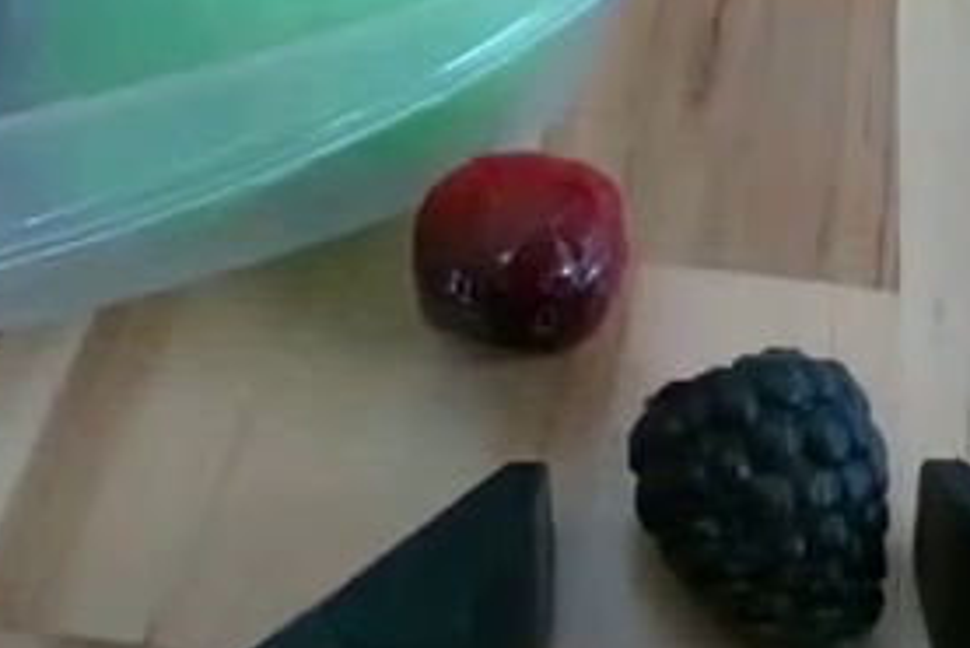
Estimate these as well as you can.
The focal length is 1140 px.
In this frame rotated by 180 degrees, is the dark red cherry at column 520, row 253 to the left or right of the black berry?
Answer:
right
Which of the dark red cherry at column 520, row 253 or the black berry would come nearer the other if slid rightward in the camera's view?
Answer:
the dark red cherry
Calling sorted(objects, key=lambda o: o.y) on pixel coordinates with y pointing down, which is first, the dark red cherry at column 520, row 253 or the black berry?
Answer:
the dark red cherry
